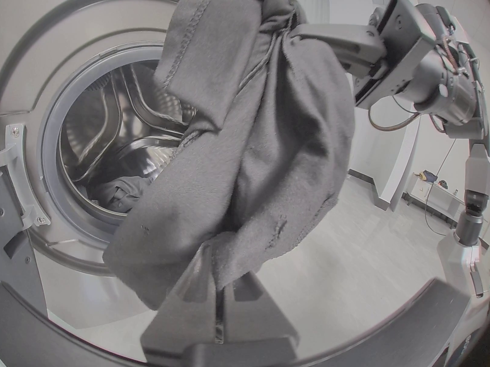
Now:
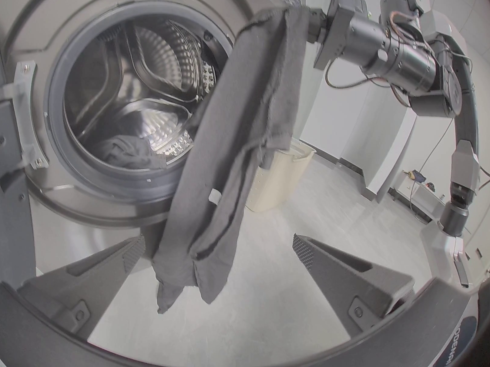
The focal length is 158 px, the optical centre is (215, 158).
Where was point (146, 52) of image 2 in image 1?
[144, 88]
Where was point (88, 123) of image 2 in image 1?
[92, 162]
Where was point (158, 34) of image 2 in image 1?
[154, 70]
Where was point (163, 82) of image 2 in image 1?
[164, 118]
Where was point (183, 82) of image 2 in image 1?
[184, 114]
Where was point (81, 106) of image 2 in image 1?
[84, 143]
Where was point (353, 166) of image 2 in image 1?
[363, 176]
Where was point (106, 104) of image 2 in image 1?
[109, 142]
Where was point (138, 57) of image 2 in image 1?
[136, 95]
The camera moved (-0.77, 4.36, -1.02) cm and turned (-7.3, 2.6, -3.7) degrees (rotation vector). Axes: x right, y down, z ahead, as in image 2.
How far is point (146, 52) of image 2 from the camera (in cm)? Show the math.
Same point in image 1: (144, 88)
Lens distortion: too large to triangulate
Depth by eye ≈ 38.6 cm
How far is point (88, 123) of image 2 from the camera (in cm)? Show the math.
Same point in image 1: (92, 162)
Lens distortion: too large to triangulate
Depth by eye ≈ 38.7 cm
